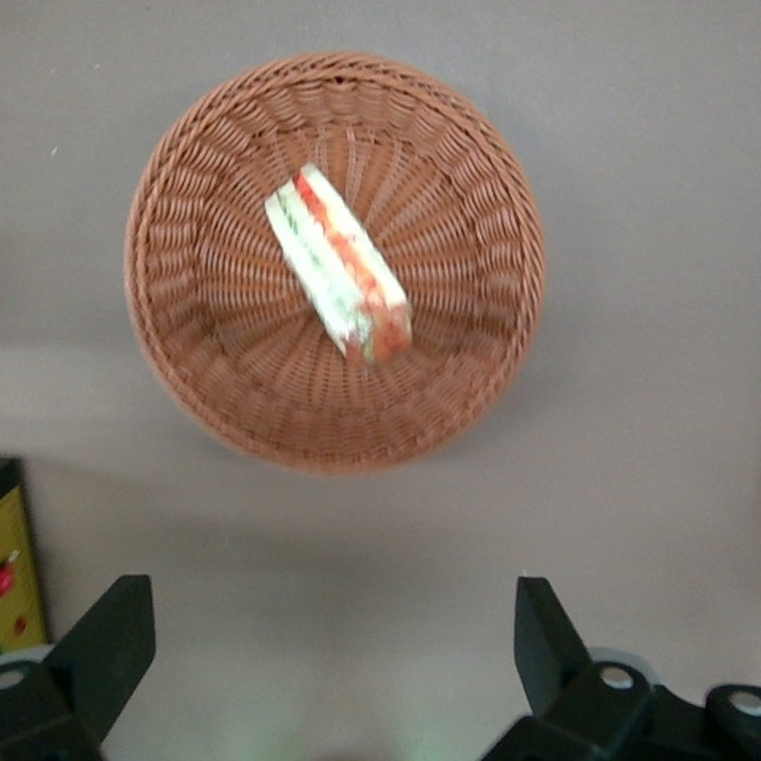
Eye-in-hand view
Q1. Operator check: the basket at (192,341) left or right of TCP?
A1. left

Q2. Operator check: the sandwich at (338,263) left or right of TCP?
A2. left

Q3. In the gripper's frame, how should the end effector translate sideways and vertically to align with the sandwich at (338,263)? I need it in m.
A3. 0.015 left, 0.092 up

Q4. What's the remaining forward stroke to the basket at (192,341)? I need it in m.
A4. 0.317

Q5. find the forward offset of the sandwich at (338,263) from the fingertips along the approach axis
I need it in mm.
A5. 235

